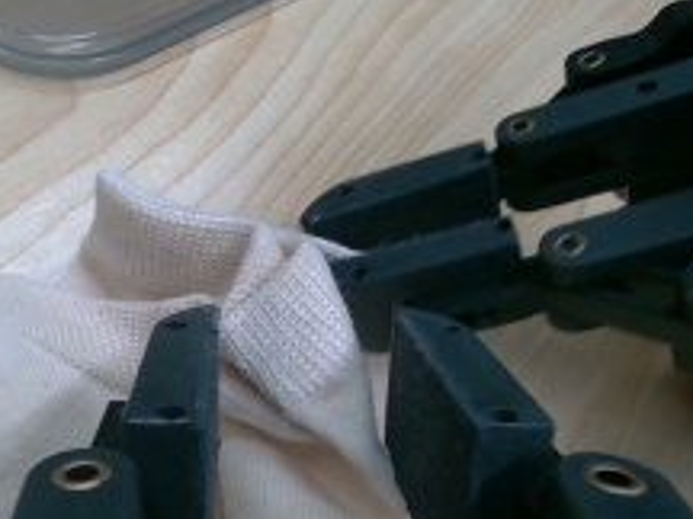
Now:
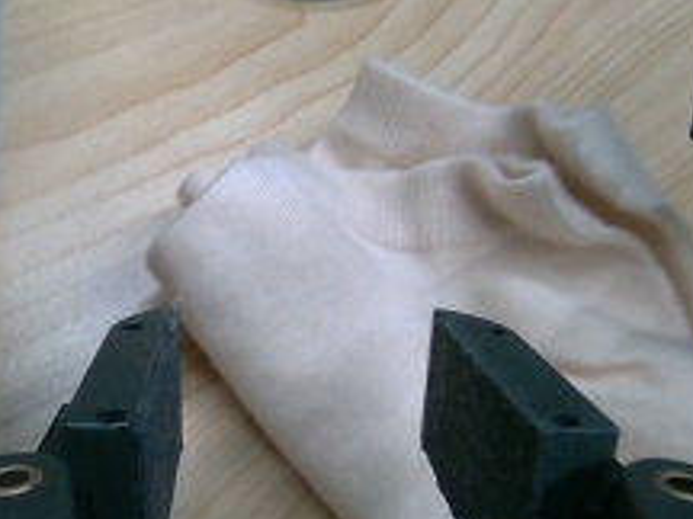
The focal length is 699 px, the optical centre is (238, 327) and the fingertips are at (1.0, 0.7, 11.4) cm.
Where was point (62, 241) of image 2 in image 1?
out of view
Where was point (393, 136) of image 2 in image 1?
[136, 262]
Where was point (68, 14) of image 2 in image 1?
out of view
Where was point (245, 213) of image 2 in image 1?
out of view
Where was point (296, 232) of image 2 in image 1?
[6, 424]
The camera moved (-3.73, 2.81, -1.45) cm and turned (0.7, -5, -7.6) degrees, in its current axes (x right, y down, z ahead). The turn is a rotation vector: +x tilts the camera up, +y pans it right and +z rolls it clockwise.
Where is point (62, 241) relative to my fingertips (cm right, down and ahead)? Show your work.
In image 1: out of view, so can't triangulate
Depth by eye ≈ 14.3 cm
Right of the camera = (x − centre x) × depth ÷ focal length = (62 − 238) × 14.3 ÷ 699 = -3.6 cm
Down from the camera = (y − centre y) × depth ÷ focal length = (241 − 327) × 14.3 ÷ 699 = -1.8 cm
Offset = (right, down, depth) − fingertips = (-3.6, -1.8, 14.3) − (1.0, 0.7, 11.4) = (-4.6, -2.5, 2.9) cm
Would closing now pinch that exact spot? no
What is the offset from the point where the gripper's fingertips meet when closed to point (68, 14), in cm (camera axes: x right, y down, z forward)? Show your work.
In image 1: out of view, so can't triangulate
Depth by eye ≈ 17.7 cm
Right of the camera = (x − centre x) × depth ÷ focal length = (68 − 238) × 17.7 ÷ 699 = -4.3 cm
Down from the camera = (y − centre y) × depth ÷ focal length = (14 − 327) × 17.7 ÷ 699 = -7.9 cm
Offset = (right, down, depth) − fingertips = (-4.3, -7.9, 17.7) − (1.0, 0.7, 11.4) = (-5.3, -8.6, 6.3) cm
Would closing now pinch that exact spot? no
